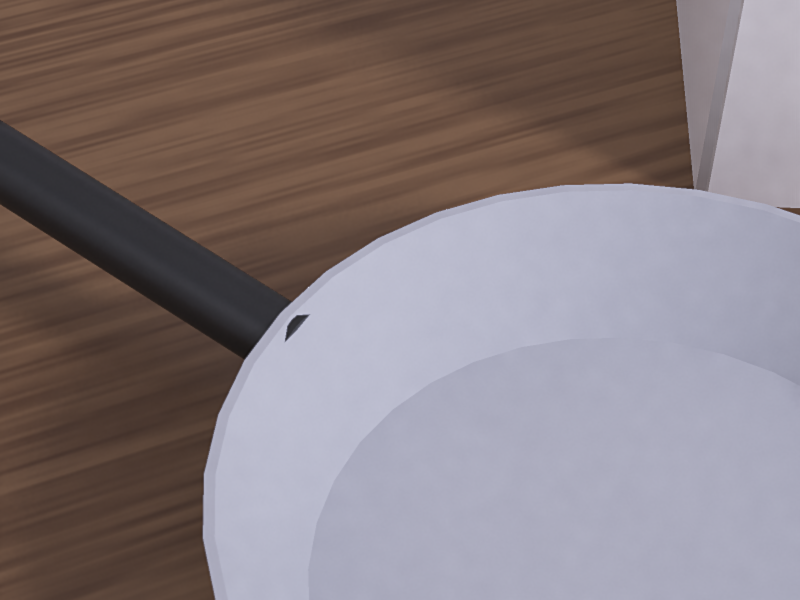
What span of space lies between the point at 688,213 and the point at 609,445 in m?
0.08

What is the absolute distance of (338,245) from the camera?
619 millimetres

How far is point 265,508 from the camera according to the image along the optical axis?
20.15 inches

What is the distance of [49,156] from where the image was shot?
557 millimetres

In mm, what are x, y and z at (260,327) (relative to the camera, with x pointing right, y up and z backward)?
(-40, -8, -534)

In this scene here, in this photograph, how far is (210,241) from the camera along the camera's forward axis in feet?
2.03

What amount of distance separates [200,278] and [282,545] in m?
0.08

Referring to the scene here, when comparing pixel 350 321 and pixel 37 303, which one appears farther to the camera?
pixel 37 303

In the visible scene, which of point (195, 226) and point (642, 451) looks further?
point (195, 226)

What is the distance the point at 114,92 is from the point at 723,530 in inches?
10.90

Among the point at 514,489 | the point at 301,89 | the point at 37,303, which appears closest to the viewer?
the point at 514,489

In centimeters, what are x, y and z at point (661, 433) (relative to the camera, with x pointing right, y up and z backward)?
(7.9, -4.0, -56.1)

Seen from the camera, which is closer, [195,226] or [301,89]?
[195,226]

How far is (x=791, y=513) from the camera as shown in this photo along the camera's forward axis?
541mm

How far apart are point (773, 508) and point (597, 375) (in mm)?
70

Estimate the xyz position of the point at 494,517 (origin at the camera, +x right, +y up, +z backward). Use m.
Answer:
(0.027, -0.063, -0.537)

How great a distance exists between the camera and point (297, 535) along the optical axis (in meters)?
0.52

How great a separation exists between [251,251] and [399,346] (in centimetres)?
7.8

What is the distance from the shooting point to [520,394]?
57.0cm

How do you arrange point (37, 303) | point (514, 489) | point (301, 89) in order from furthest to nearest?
point (301, 89) > point (37, 303) > point (514, 489)

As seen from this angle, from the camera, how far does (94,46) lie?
0.69 metres

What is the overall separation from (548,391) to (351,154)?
128 millimetres

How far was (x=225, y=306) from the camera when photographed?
0.54 metres
